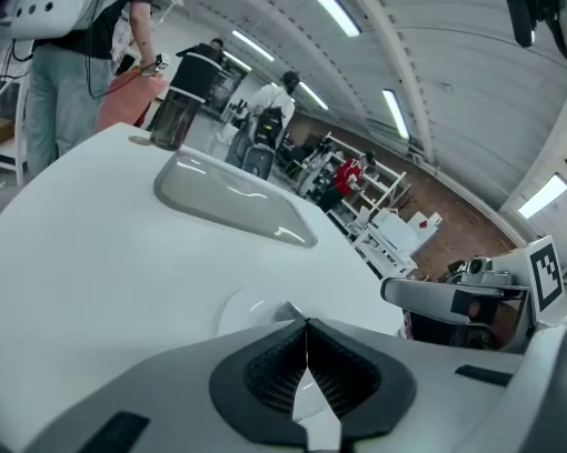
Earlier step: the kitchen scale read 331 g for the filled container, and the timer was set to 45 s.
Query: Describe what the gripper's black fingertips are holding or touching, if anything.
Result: The fingertips don't appear to be gripping anything; they are positioned just in front of a white, round dish-like object.
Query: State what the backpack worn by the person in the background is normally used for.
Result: It is normally used for carrying belongings on one's back.
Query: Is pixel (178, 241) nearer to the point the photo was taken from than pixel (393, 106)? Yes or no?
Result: yes
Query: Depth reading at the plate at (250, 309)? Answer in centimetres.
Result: 17 cm
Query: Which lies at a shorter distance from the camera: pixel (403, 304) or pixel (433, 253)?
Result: pixel (403, 304)
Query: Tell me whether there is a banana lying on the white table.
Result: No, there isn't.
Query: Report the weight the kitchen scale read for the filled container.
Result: The kitchen scale read 331 g for the filled container.
